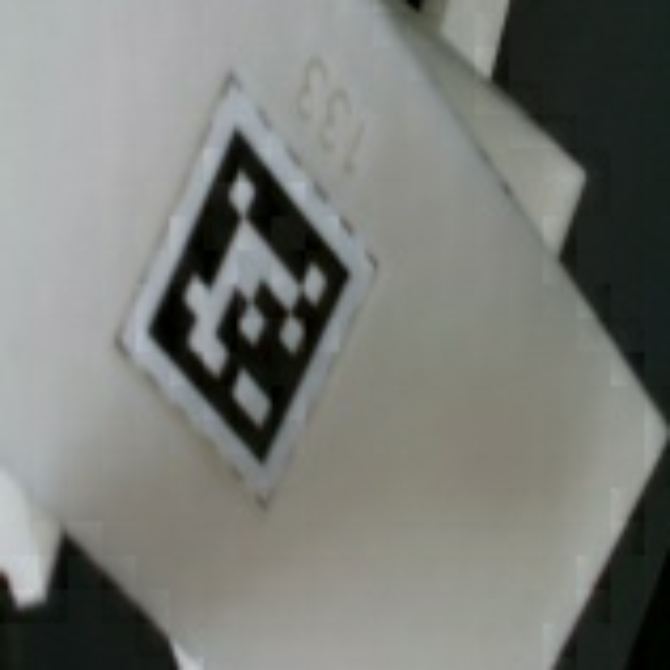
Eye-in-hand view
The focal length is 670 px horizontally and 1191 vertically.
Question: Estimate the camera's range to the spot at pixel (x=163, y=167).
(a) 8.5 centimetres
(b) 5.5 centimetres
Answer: a

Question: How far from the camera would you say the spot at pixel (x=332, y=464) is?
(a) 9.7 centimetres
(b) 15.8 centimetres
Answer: a

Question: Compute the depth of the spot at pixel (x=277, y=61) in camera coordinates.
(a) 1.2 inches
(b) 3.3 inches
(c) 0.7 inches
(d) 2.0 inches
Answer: b

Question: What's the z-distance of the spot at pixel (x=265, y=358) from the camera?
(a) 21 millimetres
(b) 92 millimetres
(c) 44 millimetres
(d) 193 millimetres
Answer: b

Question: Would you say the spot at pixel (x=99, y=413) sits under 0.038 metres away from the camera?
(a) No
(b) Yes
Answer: a

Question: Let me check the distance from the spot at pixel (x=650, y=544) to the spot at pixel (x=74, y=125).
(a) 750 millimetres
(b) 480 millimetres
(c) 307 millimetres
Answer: c

